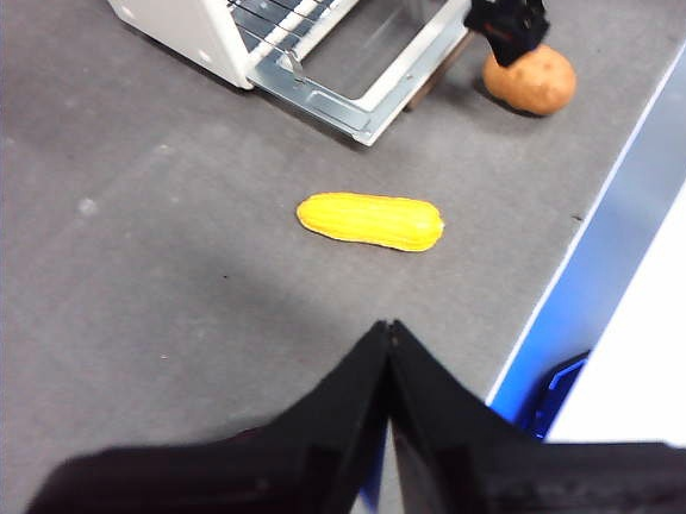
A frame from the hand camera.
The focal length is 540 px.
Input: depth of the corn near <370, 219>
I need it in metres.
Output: About 0.470 m.
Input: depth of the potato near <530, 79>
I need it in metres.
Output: About 0.512 m.
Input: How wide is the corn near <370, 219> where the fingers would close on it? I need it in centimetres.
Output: 4.2 cm wide.
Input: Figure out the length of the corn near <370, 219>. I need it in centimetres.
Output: Maybe 13.7 cm.
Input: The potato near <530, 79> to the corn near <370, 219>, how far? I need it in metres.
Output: It's about 0.205 m.
